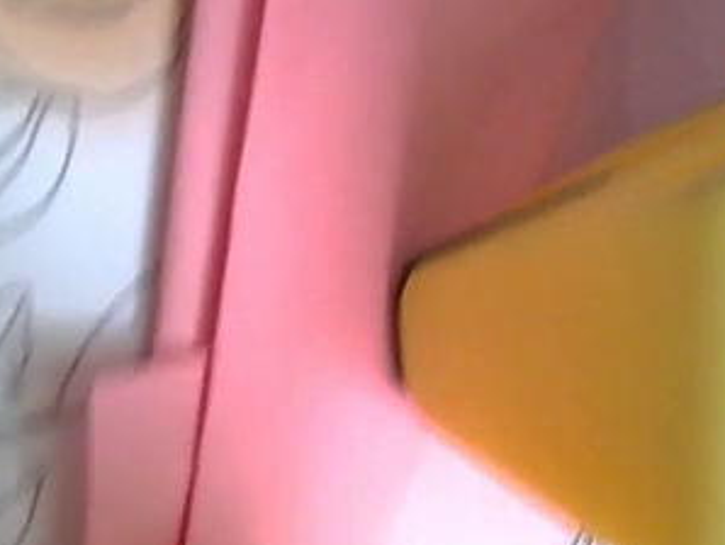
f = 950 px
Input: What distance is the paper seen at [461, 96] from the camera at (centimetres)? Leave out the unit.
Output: 9.7
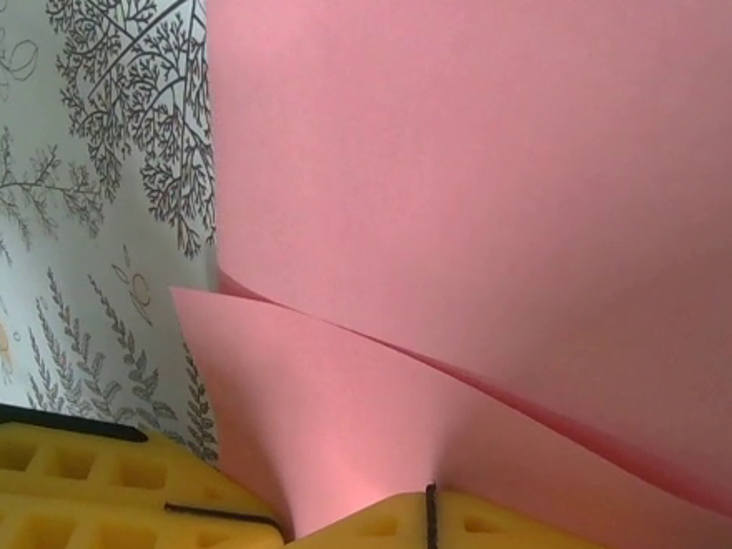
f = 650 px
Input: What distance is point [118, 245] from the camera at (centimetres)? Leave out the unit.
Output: 15.3
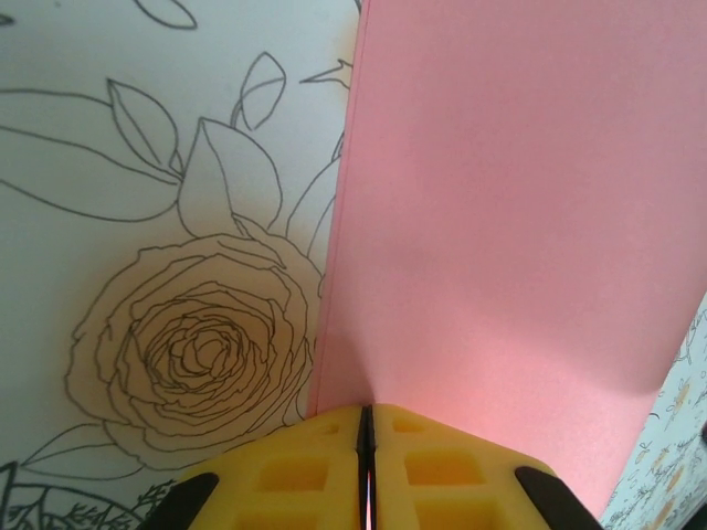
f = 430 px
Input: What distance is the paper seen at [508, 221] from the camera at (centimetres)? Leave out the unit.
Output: 9.8
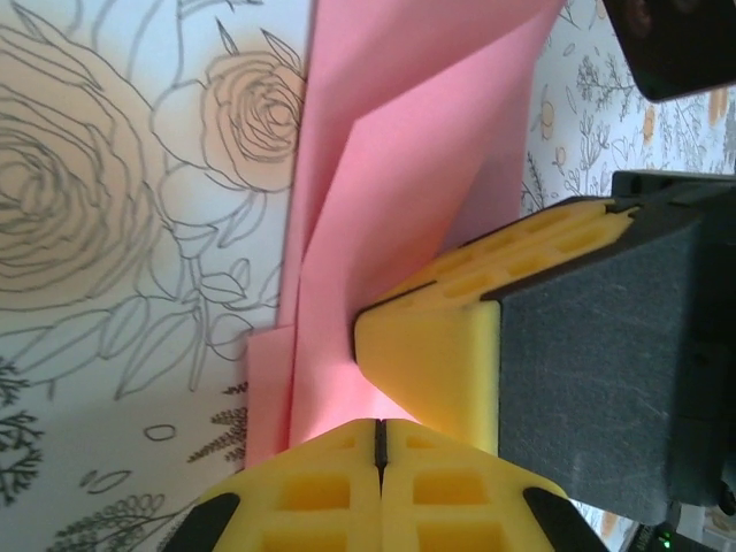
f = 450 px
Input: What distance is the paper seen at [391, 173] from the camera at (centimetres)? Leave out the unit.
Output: 10.7
